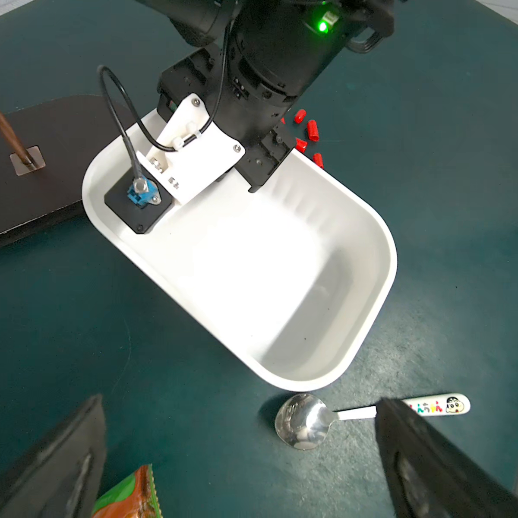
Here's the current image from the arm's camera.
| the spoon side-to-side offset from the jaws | Right 1.8 inches |
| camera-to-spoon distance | 8.8 inches |
